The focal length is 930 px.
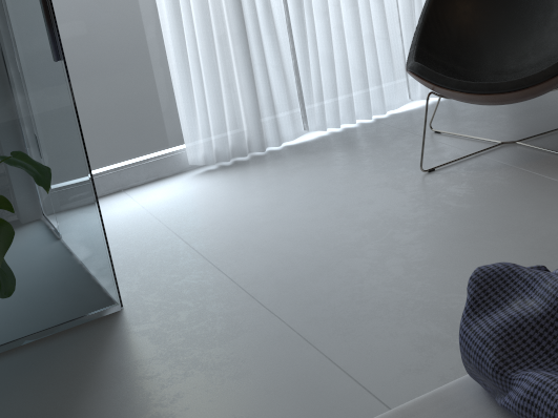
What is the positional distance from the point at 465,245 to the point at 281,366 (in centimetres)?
86

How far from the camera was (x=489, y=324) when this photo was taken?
4.76 feet

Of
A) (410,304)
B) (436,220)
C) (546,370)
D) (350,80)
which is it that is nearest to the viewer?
(546,370)

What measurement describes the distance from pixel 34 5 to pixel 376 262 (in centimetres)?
134

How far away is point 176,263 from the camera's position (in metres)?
3.36

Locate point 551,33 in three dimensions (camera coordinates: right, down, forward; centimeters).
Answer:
(117, -76, 391)

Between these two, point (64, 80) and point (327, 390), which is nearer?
point (327, 390)

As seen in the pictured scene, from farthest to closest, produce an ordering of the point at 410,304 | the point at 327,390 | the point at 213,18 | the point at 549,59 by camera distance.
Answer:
the point at 213,18 → the point at 549,59 → the point at 410,304 → the point at 327,390

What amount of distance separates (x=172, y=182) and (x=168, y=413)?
191 centimetres

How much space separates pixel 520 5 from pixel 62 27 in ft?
6.59

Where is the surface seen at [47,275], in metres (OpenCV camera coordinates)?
(-0.72, 0.20, 2.94)

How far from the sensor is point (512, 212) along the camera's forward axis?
327 centimetres

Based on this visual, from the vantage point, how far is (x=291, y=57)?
4366 millimetres

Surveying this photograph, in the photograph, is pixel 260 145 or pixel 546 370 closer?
pixel 546 370

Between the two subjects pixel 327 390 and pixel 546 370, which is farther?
pixel 327 390

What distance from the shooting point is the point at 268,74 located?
14.2 ft

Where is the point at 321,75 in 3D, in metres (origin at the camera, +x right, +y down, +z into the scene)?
(0.20, -0.65, 4.44)

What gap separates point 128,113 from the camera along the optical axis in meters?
4.22

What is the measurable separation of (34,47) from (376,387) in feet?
4.55

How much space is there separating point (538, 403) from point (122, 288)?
2.16m

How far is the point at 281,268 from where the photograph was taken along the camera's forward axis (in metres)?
3.16

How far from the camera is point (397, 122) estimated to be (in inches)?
179

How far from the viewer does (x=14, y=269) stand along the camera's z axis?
9.48 ft
